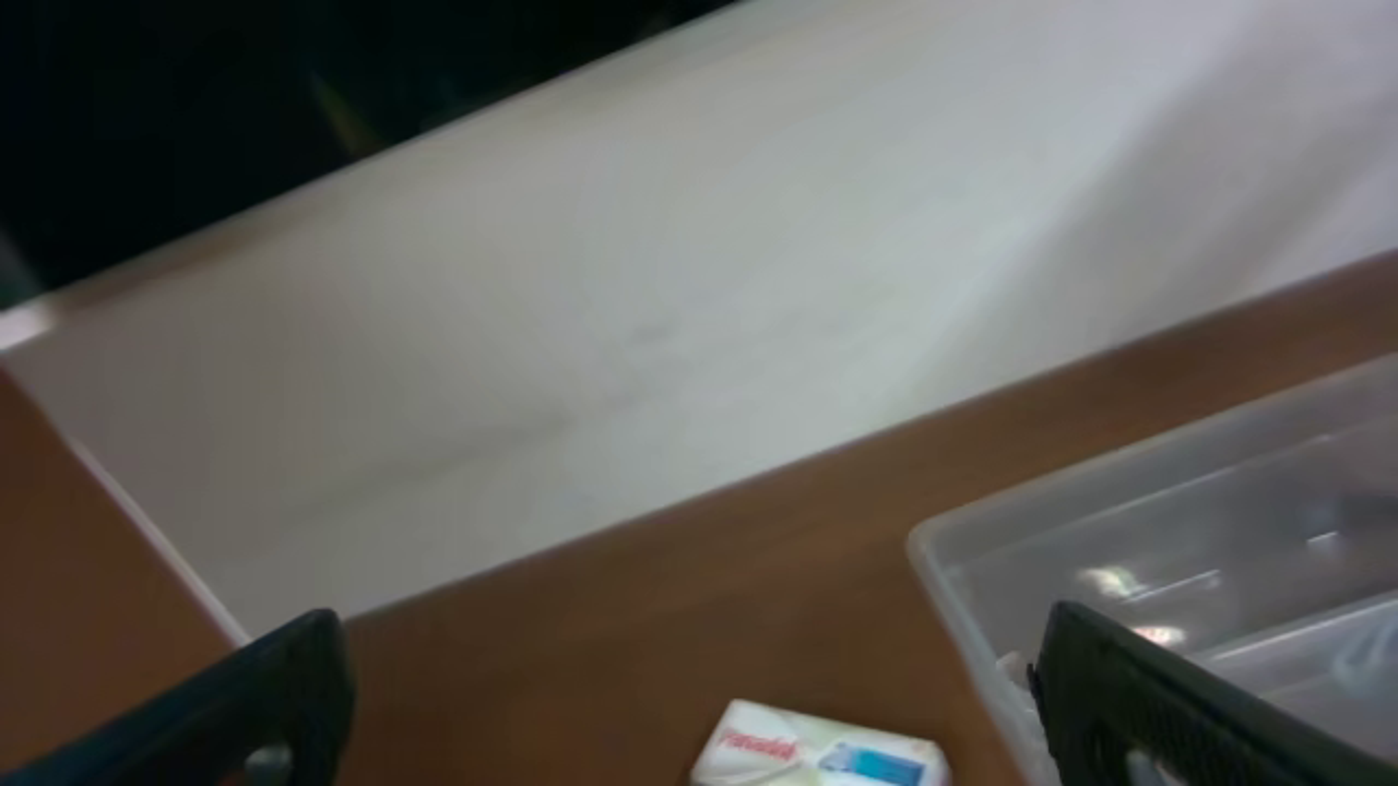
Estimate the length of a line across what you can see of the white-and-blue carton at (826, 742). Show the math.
True span ~ 12.1 cm
Opposite edges: (706, 742), (933, 742)
Apparent span = 933 - 706 = 227 px
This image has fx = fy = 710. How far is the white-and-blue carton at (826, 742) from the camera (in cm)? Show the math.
Depth = focal length * true span / apparent span = 710 * 12.1 / 227 = 37.8 cm
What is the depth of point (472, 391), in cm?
64.2
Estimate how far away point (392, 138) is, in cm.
55.7
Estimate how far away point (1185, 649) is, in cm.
36.3
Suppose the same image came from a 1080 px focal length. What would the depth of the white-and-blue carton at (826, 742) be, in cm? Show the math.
Depth = focal length * true span / apparent span = 1080 * 12.1 / 227 = 57.6 cm
